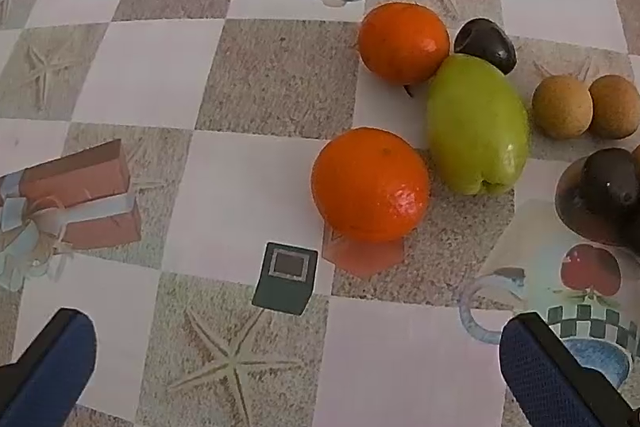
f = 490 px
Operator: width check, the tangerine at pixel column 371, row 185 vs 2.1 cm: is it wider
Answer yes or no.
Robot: Yes
